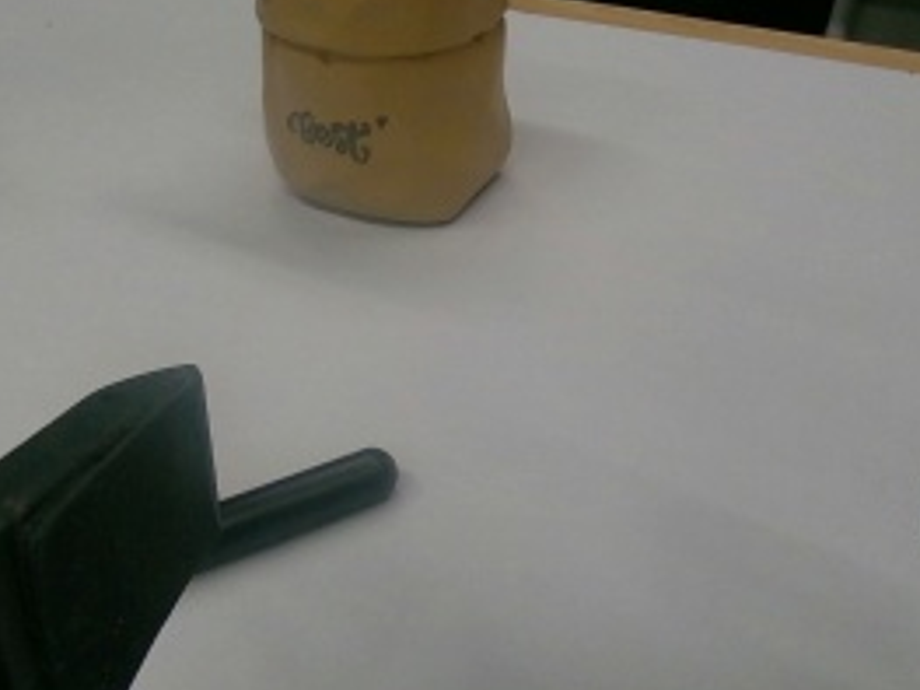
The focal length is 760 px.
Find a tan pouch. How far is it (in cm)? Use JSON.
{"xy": [386, 92], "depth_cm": 22.3}
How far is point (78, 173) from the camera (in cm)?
29.4
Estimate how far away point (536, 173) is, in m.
0.28
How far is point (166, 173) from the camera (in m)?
0.29
